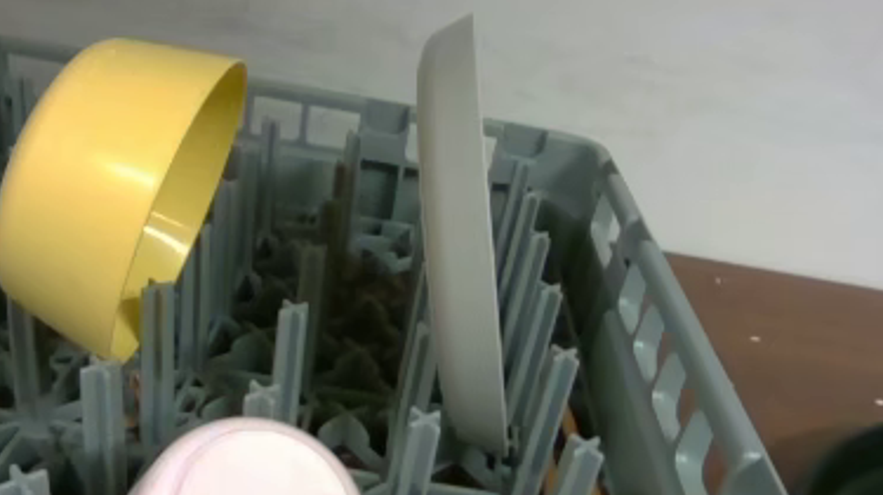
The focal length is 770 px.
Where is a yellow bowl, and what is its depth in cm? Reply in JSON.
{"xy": [128, 135], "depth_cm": 22.5}
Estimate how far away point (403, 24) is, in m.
0.565
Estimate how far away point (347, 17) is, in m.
0.566
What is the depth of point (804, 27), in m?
0.545
